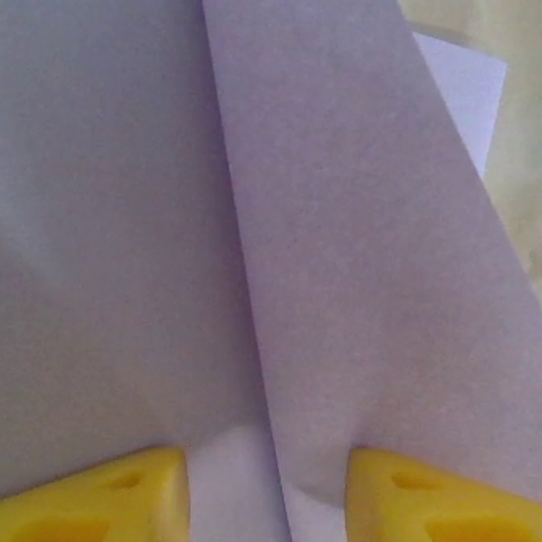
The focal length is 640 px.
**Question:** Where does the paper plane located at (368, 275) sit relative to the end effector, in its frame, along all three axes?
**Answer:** right: 1.2 centimetres, up: 3.5 centimetres, back: 0.2 centimetres

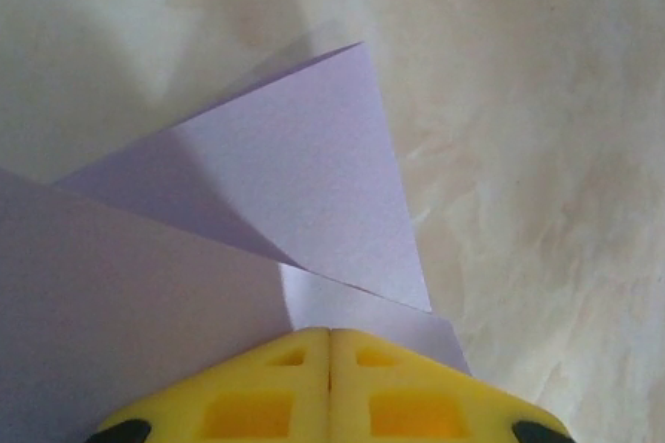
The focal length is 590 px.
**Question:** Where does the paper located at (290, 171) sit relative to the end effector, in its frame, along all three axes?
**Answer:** left: 0.6 centimetres, up: 2.9 centimetres, forward: 0.9 centimetres

